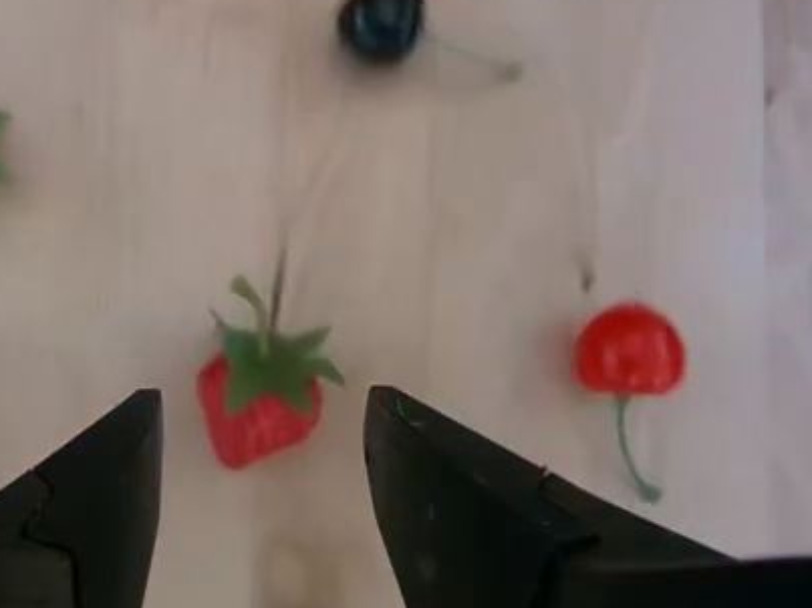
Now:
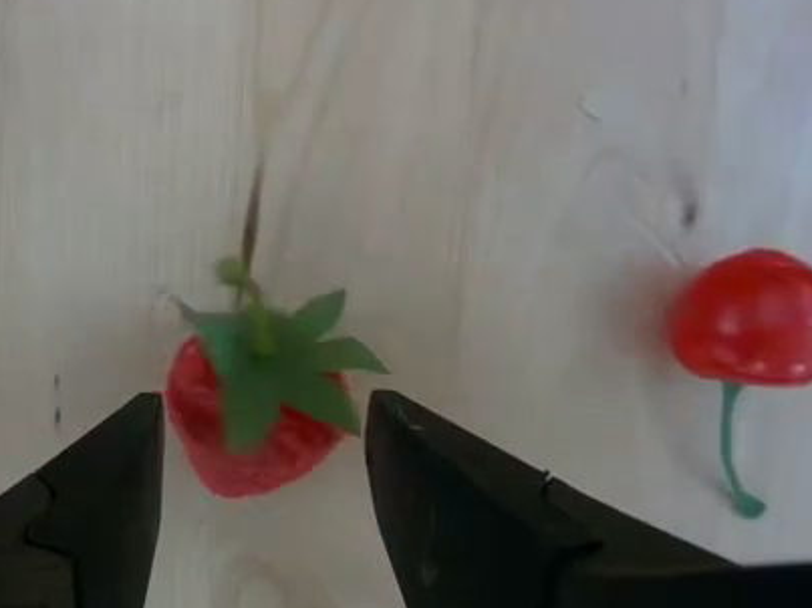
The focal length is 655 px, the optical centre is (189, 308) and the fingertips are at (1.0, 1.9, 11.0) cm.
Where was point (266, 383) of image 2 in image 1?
[262, 379]
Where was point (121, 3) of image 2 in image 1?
[189, 137]
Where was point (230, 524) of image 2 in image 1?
[264, 506]
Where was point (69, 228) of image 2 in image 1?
[151, 289]
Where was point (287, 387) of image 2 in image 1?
[277, 385]
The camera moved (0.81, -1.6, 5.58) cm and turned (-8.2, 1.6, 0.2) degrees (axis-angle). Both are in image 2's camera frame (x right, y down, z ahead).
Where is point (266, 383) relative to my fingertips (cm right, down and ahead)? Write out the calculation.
Same point in image 1: (262, 379)
Lens distortion: small
Corrected for the turn = (262, 379) rotated by (8.2, -1.6, -0.2) degrees = (243, 285)
Parallax in y = 285 − 383 = -98 px
Pixels from centre = 285 − 308 = -23 px
Depth = (focal length × move down − pixels from centre × move ahead) ÷ parallax = (655 × (-1.6) − (-23) × 5.58) ÷ (-98) = (-1048 − (-128.34)) ÷ (-98) = -919.66 ÷ (-98) = 9.4 cm
Right of the camera = (x − centre x) × depth ÷ focal length = (266 − 189) × 9.4 ÷ 655 = 1.1 cm
Down from the camera = (y − centre y) × depth ÷ focal length = (383 − 308) × 9.4 ÷ 655 = 1.1 cm
Offset = (right, down, depth) − fingertips = (1.1, 1.1, 9.4) − (1.0, 1.9, 11.0) = (0.1, -0.8, -1.6) cm
If I closed now, would that point be between the fingertips? maybe
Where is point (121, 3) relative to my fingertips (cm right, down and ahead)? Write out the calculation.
Same point in image 1: (189, 137)
Lens distortion: small
Corrected for the turn = (189, 137) rotated by (8.2, -1.6, -0.2) degrees = (169, 32)
Parallax in x = 169 − 121 = 48 px
Pixels from centre = 169 − 189 = -20 px
Depth = (focal length × move right − pixels from centre × move ahead) ÷ parallax = (655 × 0.81 − (-20) × 5.58) ÷ 48 = (530.55 − (-111.6)) ÷ 48 = 642.15 ÷ 48 = 13.4 cm
Right of the camera = (x − centre x) × depth ÷ focal length = (121 − 189) × 13.4 ÷ 655 = -1.4 cm
Down from the camera = (y − centre y) × depth ÷ focal length = (3 − 308) × 13.4 ÷ 655 = -6.2 cm
Offset = (right, down, depth) − fingertips = (-1.4, -6.2, 13.4) − (1.0, 1.9, 11.0) = (-2.4, -8.1, 2.4) cm
If I closed now, would that point be between the fingertips? no
